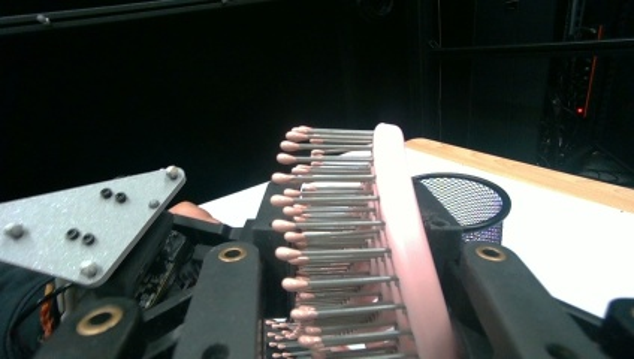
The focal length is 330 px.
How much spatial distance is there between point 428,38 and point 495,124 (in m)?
0.50

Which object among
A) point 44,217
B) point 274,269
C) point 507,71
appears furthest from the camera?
point 507,71

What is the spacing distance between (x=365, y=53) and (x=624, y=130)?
1.23 meters

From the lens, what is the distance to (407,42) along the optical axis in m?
1.37

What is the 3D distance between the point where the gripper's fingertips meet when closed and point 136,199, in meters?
0.10

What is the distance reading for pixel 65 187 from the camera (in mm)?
975

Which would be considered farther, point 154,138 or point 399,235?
point 154,138

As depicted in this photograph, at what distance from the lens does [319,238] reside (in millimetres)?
81

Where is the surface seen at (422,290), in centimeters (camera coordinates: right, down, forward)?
(2.2, 2.3, 6.7)

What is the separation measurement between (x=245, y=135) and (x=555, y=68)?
4.558 feet

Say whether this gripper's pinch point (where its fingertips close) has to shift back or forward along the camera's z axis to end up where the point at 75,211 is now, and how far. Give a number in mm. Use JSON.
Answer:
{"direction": "forward", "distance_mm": 33}

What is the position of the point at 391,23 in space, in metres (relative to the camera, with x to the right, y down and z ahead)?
(0.310, -0.650, 1.345)

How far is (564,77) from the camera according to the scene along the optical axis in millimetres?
1534

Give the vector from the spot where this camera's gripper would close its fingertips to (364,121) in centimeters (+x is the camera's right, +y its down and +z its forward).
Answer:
(20.2, -26.2, 132.9)

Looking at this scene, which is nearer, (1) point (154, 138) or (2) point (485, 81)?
(1) point (154, 138)

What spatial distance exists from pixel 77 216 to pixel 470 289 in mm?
159

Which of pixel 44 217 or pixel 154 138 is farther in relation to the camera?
pixel 154 138

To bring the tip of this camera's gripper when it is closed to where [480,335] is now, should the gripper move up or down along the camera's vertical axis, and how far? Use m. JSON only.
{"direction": "down", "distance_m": 0.025}

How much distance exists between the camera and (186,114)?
42.75 inches

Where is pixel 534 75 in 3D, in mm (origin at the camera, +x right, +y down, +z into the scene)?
(875, -417, 1294)

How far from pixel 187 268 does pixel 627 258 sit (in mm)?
369

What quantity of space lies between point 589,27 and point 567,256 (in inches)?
67.73

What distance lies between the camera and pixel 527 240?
0.33 m

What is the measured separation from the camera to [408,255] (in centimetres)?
7.1

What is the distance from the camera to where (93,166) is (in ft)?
3.27

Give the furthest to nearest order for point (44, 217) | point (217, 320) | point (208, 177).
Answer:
point (208, 177) > point (44, 217) > point (217, 320)

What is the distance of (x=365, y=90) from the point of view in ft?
4.59
